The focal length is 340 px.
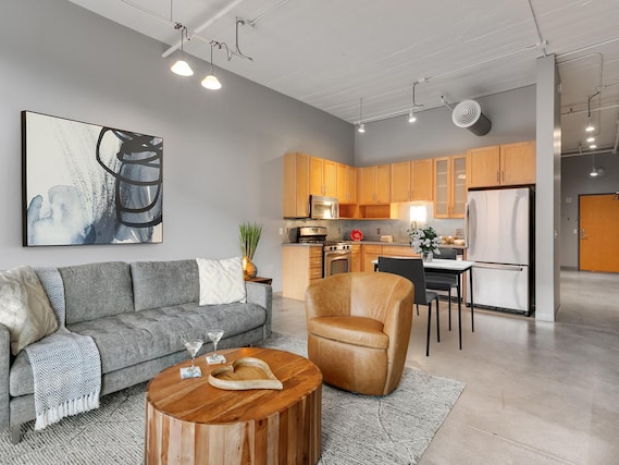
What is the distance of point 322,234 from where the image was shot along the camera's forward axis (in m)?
6.21

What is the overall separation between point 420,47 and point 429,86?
1.29 metres

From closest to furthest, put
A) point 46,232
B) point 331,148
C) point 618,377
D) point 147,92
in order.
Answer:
point 618,377
point 46,232
point 147,92
point 331,148

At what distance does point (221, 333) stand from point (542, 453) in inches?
73.9

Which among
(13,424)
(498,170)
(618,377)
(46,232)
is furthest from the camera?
(498,170)

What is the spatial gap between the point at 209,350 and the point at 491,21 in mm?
4328

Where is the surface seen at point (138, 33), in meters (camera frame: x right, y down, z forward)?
(-1.96, -2.29, 3.99)

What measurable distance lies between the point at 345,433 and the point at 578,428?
1.40 m

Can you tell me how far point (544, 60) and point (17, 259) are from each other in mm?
6249

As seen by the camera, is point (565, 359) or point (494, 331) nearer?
point (565, 359)

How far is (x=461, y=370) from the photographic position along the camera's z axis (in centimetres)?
279

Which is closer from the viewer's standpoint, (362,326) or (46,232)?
(362,326)

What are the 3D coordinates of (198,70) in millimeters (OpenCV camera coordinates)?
(-1471, -2161, 4592)

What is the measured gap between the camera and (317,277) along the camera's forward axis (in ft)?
18.1

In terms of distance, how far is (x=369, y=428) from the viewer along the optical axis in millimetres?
1995

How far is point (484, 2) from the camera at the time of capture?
3280 mm

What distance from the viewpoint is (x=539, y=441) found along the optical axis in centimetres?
185

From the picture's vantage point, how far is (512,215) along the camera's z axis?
4.57 metres

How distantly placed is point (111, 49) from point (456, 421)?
472 centimetres

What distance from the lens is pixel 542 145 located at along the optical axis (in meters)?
4.21

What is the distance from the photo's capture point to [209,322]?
9.19 feet

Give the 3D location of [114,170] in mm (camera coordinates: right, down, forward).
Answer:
(-2137, -683, 3832)

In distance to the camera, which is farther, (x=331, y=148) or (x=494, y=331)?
(x=331, y=148)
